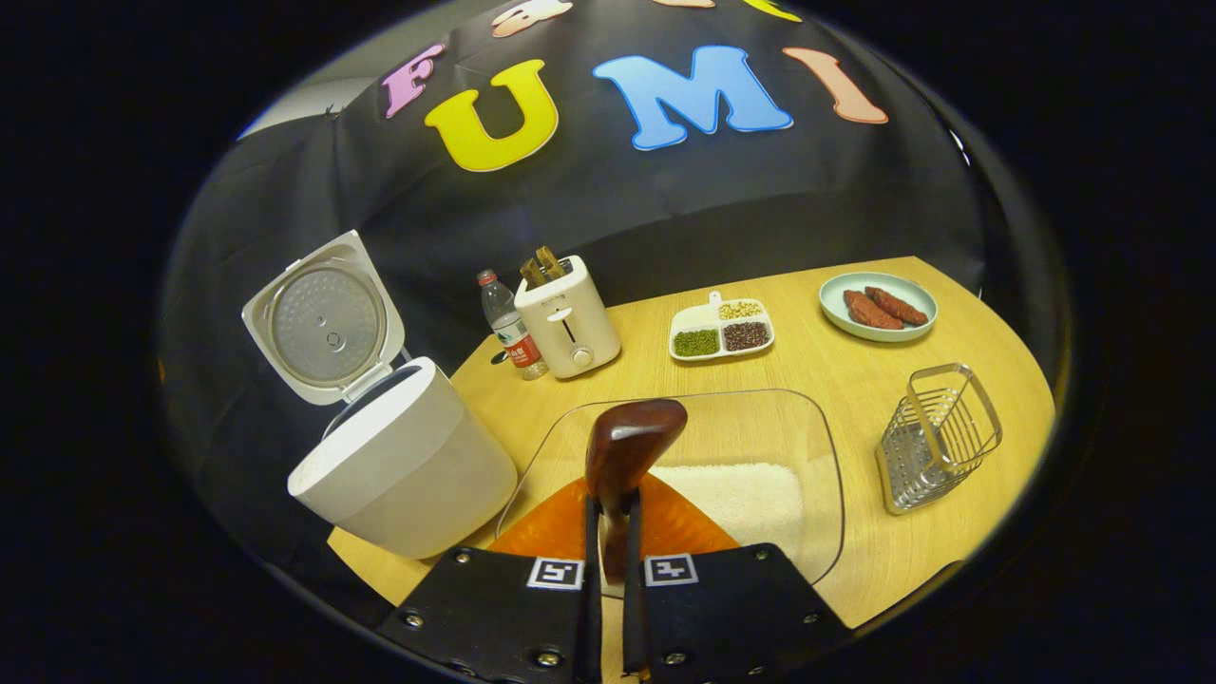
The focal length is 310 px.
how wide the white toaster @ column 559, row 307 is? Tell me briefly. Looks like 119 mm.
